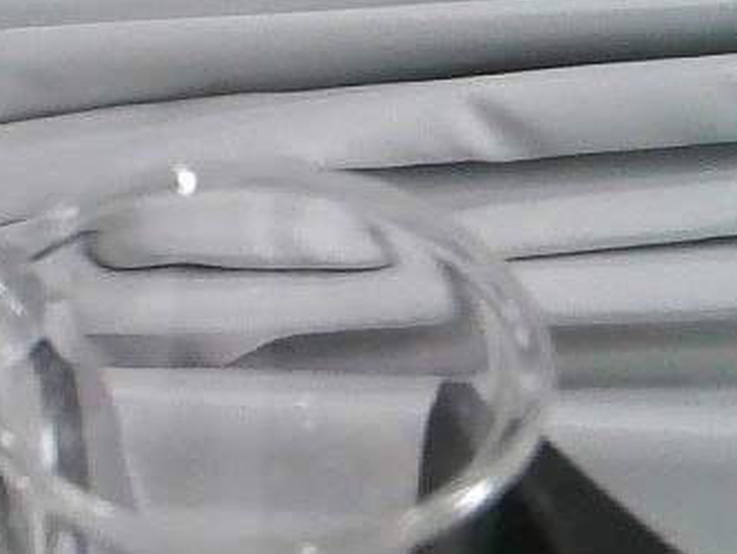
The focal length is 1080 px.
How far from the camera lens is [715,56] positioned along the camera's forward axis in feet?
1.830

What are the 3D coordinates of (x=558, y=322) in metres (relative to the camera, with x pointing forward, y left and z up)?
(0.550, -0.092, -0.021)

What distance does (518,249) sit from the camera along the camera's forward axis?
553 millimetres

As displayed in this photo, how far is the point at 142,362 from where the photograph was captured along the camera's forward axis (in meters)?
0.110

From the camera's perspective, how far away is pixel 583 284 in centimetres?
55.0

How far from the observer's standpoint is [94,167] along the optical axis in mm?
552

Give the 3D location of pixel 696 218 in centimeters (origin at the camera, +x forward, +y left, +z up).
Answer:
(55.5, -15.9, 3.0)

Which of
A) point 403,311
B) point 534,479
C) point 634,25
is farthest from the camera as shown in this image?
point 634,25

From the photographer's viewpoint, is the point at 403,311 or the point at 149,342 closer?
the point at 149,342

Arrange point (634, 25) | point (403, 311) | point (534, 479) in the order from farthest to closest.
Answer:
point (634, 25) → point (403, 311) → point (534, 479)

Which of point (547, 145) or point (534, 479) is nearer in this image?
point (534, 479)

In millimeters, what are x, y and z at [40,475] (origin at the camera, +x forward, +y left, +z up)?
(111, 34, -20)

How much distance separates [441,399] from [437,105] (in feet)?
1.338

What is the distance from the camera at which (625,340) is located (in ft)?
1.853

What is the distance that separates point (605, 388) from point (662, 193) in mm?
102

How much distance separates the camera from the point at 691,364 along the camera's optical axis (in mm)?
569

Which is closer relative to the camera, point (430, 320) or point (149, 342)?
point (149, 342)

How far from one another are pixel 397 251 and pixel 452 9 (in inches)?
17.52

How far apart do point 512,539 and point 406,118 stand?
46.3 cm

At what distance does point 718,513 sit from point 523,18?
0.268 m

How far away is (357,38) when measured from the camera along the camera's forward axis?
0.550 metres

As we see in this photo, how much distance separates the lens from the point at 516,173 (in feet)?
1.893
